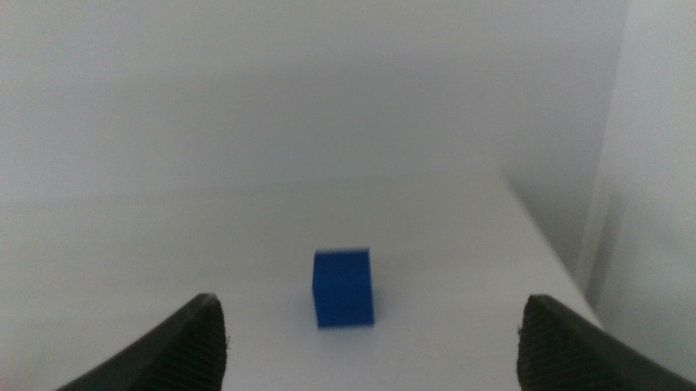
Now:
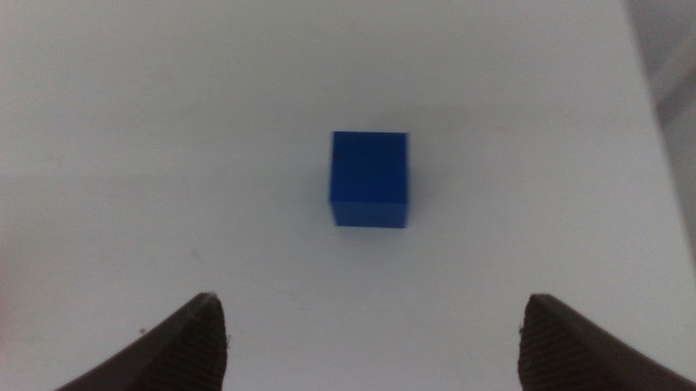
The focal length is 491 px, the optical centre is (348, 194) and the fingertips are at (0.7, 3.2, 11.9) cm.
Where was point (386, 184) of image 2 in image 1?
[356, 281]
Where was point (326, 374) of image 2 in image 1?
out of view
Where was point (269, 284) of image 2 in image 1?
[260, 373]
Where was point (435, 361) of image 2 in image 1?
out of view
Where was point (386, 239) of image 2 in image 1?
[359, 335]
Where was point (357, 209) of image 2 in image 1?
[334, 300]
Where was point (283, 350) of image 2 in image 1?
out of view
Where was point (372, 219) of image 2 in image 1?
[347, 315]
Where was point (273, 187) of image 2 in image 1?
[266, 309]
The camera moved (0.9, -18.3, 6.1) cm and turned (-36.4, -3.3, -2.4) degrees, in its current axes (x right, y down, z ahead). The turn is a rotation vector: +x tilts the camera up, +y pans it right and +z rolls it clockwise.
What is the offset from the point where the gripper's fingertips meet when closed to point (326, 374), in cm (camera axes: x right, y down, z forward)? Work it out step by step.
In image 1: out of view, so can't triangulate
Estimated depth ~ 31.9 cm
Right of the camera = (x - centre x) * depth / focal length = (326 - 348) * 31.9 / 491 = -1.4 cm
Down from the camera = (y - centre y) * depth / focal length = (374 - 194) * 31.9 / 491 = 11.7 cm
Offset = (right, down, depth) - fingertips = (-1.4, 11.7, 31.9) - (0.7, 3.2, 11.9) = (-2.1, 8.5, 20.0) cm
Is that point where the fingertips would close? no
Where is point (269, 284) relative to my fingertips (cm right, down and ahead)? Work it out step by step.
In image 1: (260, 373)
Lens distortion: small
With the camera's turn undone = (260, 373) rotated by (36.4, 3.3, 2.4) degrees = (291, 46)
Parallax in y = 46 - 284 = -238 px
Pixels from centre = 46 - 194 = -148 px
Depth = (focal length * move down - pixels from centre * move ahead) / parallax = (491 * (-18.3) - (-148) * 6.1) / (-238) = (-8985.3 - (-902.8)) / (-238) = -8082.5 / (-238) = 34.0 cm
Right of the camera = (x - centre x) * depth / focal length = (269 - 348) * 34.0 / 491 = -5.5 cm
Down from the camera = (y - centre y) * depth / focal length = (284 - 194) * 34.0 / 491 = 6.2 cm
Offset = (right, down, depth) - fingertips = (-5.5, 6.2, 34.0) - (0.7, 3.2, 11.9) = (-6.2, 3.0, 22.1) cm
Is that point where the fingertips would close? no
